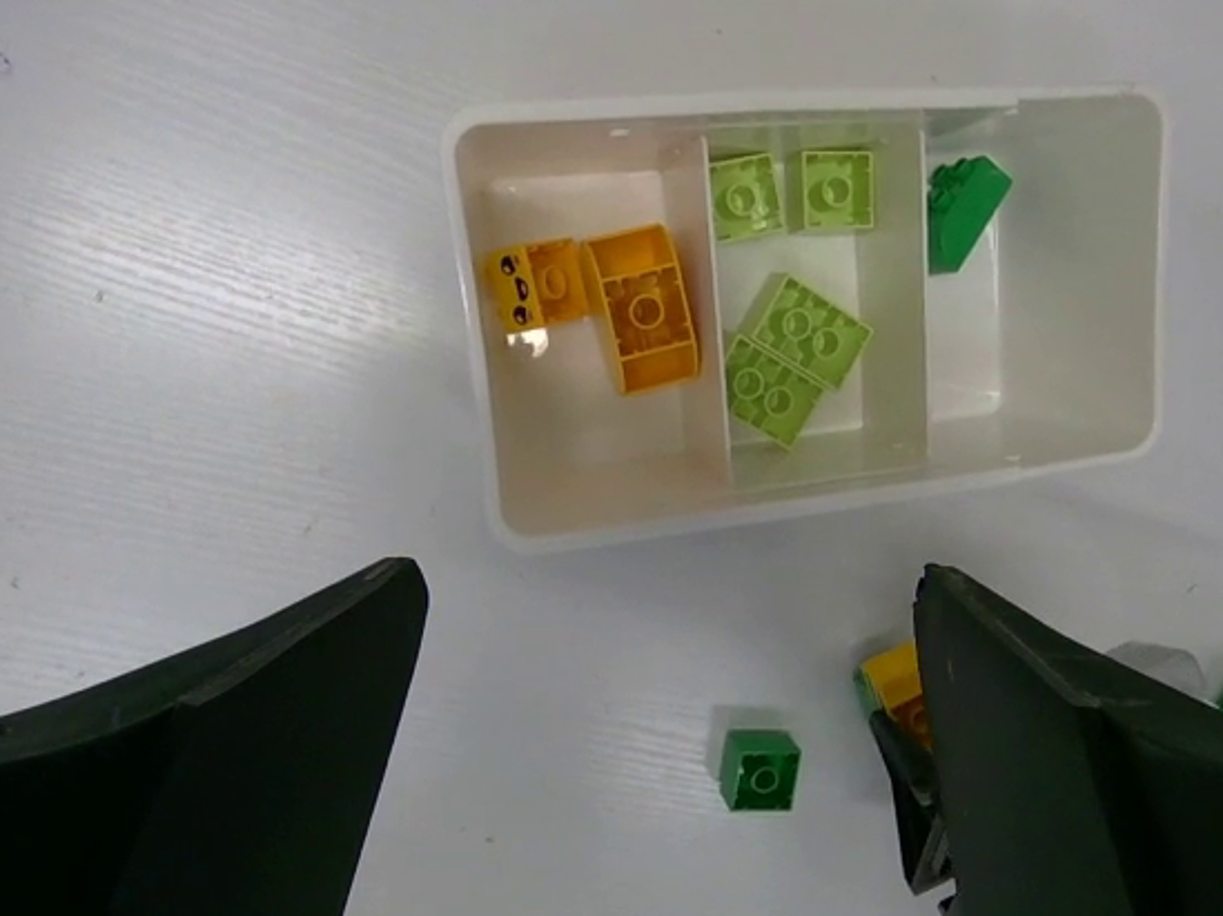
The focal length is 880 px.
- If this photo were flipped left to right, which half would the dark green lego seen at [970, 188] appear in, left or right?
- left
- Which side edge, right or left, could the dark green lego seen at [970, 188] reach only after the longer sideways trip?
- left
